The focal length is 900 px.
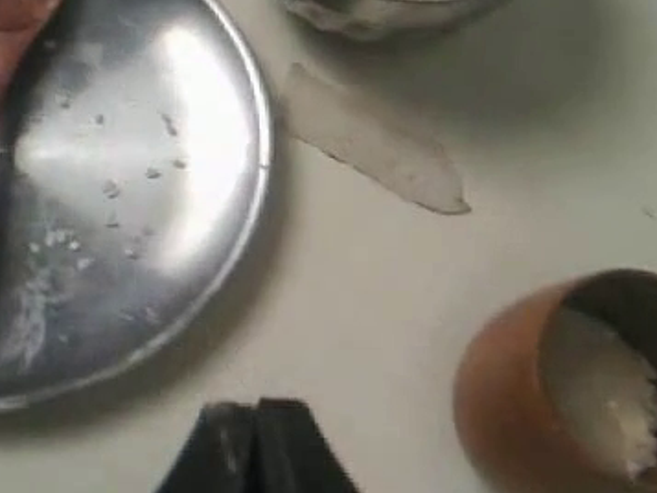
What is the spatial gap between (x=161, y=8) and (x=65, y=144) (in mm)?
69

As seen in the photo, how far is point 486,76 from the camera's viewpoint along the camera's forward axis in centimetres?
38.7

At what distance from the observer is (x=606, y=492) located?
0.26 metres

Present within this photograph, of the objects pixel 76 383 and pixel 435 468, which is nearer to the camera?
pixel 76 383

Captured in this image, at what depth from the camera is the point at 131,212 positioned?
0.33 m

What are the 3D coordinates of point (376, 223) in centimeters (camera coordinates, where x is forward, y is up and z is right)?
(35.4, 0.9, 1.8)

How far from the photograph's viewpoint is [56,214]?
1.071 feet

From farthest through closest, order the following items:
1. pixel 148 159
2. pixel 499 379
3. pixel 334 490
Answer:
pixel 148 159 > pixel 499 379 > pixel 334 490

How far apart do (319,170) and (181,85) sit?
0.209ft

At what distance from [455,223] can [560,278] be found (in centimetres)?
4.5

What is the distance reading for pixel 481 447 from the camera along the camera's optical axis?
0.29 m

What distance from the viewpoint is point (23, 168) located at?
0.33 metres

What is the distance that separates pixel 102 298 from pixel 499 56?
0.20 meters

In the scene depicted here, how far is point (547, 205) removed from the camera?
37.0cm

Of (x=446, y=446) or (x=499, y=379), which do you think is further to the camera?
(x=446, y=446)

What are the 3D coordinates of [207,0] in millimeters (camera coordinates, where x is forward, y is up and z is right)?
(357, 98, -48)

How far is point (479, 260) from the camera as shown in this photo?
35.6 cm
